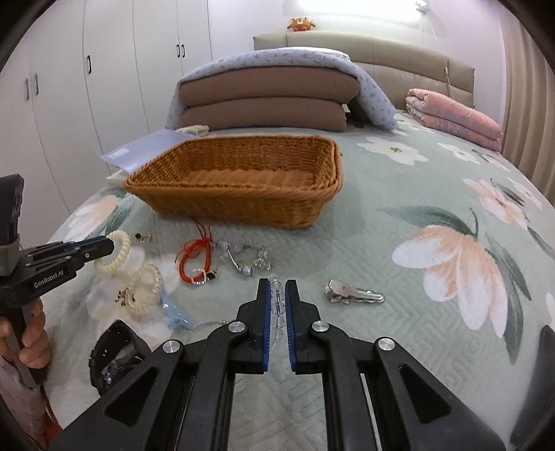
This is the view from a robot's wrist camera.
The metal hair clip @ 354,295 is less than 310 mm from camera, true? yep
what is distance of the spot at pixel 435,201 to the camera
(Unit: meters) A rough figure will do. The camera is 0.28 m from the spot at pixel 435,201.
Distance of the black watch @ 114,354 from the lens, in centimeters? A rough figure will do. Roughly 12 cm.
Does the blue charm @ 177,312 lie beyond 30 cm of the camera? nope
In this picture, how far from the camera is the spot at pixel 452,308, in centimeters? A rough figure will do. I'd estimate 14 cm.
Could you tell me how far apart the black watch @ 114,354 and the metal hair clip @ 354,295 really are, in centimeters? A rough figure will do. Estimated: 22 cm.
